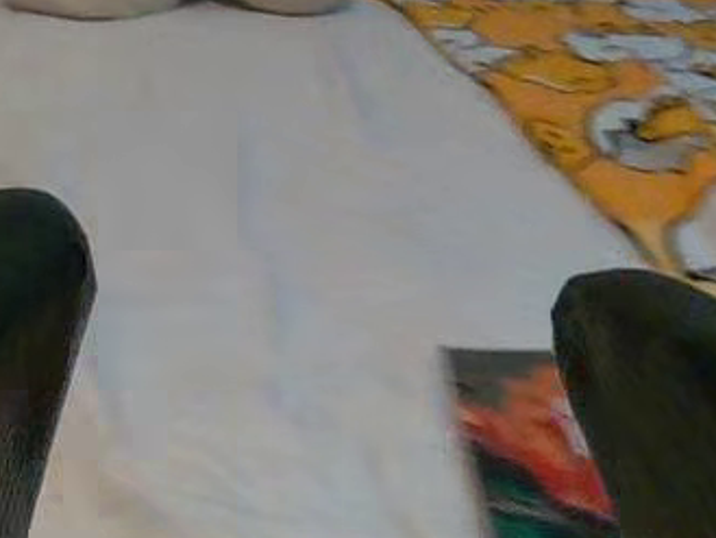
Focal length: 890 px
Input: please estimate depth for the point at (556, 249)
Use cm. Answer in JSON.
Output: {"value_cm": 63.3}
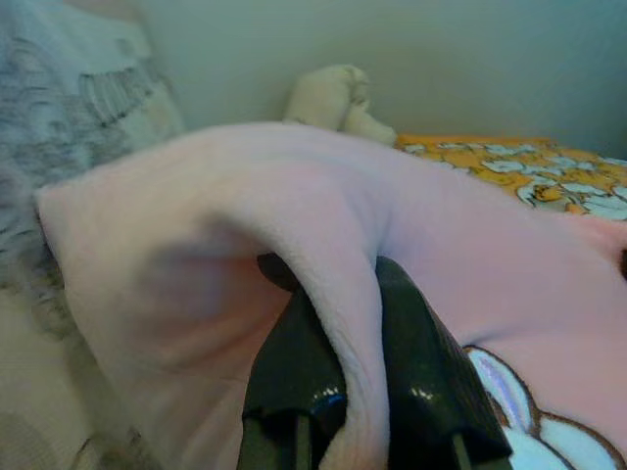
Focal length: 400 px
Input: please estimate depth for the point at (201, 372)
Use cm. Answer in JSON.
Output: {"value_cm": 11.8}
